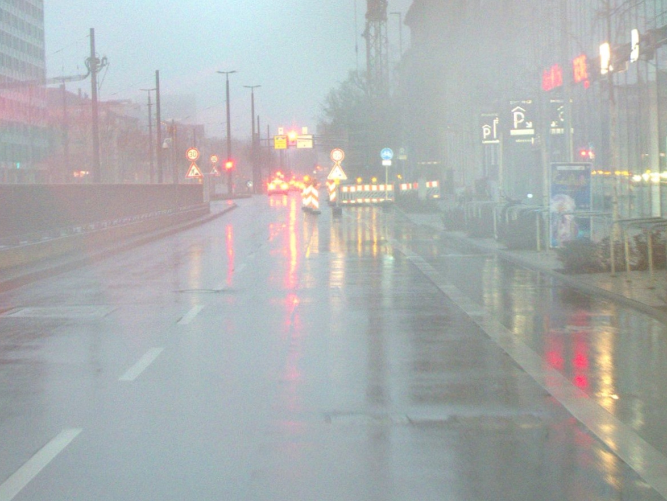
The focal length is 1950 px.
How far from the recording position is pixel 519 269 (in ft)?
65.1

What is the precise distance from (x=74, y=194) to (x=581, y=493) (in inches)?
765

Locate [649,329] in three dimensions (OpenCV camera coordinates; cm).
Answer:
(317, 79, 1962)

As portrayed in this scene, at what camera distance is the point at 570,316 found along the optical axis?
1978cm

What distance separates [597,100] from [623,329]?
7.57 ft

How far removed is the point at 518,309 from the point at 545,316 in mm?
273

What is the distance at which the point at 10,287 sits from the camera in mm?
26278

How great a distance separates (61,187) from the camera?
116 ft

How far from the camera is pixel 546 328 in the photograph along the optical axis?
19842mm

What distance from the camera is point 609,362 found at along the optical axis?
19.7 m

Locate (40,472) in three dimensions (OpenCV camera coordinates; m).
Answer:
(-1.55, 1.16, 10.27)

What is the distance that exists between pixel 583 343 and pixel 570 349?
15 cm

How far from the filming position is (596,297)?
19.6 meters

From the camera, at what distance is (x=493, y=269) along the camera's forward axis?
19.9 m

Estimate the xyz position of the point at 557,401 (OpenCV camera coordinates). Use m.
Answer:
(2.26, 1.51, 19.75)

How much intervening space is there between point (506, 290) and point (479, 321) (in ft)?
1.47

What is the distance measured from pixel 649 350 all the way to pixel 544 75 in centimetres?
293

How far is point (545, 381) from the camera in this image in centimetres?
1977
